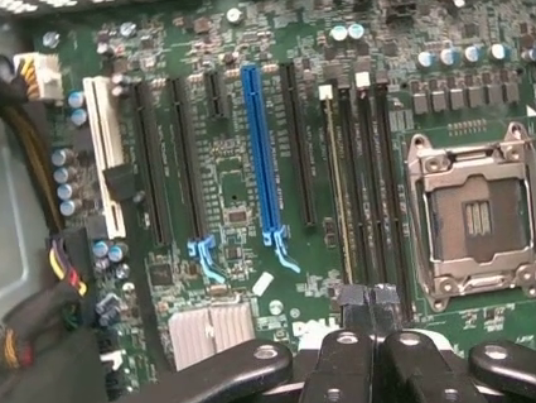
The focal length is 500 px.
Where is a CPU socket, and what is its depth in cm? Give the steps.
Pixel: (476, 195)
Edge pixels: (469, 146), (486, 290)
Size in pixels = sqrt((486 - 469)**2 + (290 - 146)**2) = 145 px
True size ~ 8.4 cm
Distance = focal length * true size / size in pixels = 500 * 8.4 / 145 = 29.0 cm
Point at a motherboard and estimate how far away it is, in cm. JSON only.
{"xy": [319, 134], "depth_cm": 28.0}
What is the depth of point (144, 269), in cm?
27.6
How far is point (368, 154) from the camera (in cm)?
27.6
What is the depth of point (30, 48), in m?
0.271
